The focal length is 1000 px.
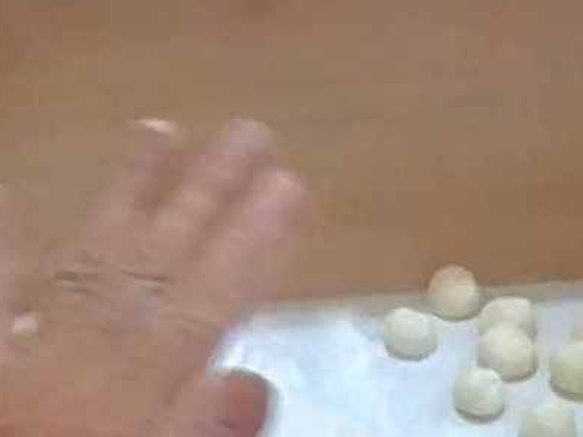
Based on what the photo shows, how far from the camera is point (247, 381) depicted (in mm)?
233

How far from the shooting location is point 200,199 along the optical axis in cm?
27.3

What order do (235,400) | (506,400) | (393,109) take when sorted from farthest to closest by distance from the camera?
1. (393,109)
2. (506,400)
3. (235,400)

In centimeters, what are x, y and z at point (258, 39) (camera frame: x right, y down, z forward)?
(-1.8, -9.4, 52.7)

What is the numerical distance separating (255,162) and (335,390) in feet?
0.887

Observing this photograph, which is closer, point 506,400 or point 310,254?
point 506,400

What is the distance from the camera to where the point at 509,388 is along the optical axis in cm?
51.5

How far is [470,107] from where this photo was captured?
0.567 meters

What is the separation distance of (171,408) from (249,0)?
316mm

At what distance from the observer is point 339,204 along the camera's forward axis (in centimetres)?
57.9

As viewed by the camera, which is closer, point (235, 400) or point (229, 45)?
point (235, 400)

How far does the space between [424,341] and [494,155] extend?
12.1 centimetres

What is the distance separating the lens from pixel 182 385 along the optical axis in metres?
0.239

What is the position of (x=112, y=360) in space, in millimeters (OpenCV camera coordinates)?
(-44, 35, 251)

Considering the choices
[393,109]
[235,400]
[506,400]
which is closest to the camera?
[235,400]

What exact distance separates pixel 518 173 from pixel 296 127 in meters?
0.139

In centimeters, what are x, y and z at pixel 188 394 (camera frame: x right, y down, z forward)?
(-2.4, 4.1, 23.6)

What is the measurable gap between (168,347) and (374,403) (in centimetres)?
28.0

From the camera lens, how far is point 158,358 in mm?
246

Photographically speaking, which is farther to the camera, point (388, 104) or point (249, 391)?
point (388, 104)

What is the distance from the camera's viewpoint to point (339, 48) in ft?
1.744

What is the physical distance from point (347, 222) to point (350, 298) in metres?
0.047

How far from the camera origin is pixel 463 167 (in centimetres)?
58.5
